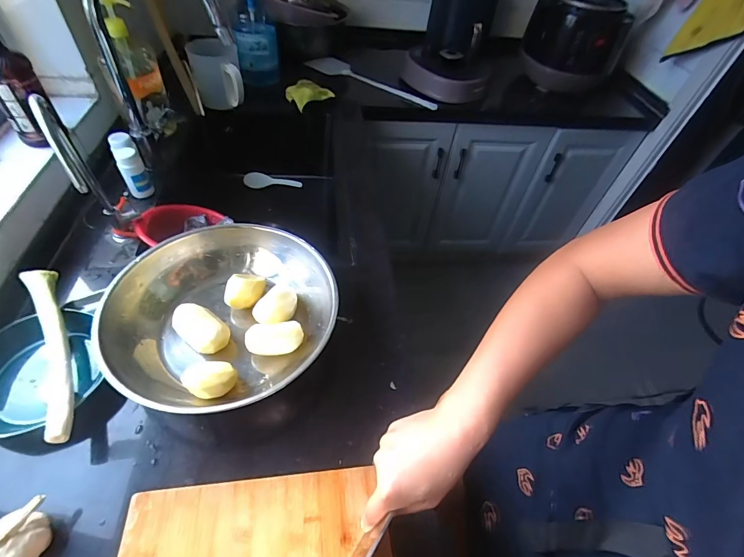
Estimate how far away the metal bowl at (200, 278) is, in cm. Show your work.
Edges: (94, 315), (337, 315)
Real size ≈ 35.5 cm
Apparent size = 337 − 94 = 243 px
Focal length ≈ 370 px
Distance from the camera = focal length × real size ÷ apparent size = 370 × 35.5 ÷ 243 = 54.1 cm
